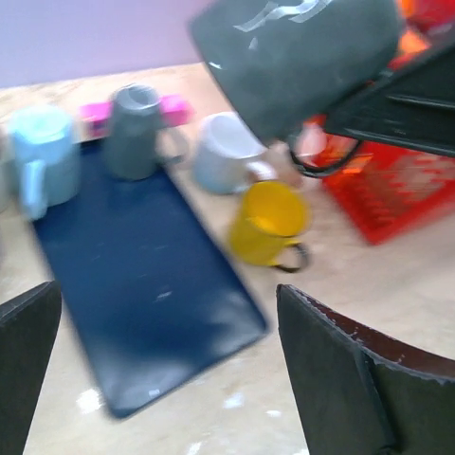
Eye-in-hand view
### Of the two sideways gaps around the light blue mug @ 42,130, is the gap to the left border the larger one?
no

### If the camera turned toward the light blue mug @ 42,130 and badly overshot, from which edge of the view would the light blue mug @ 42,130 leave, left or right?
right

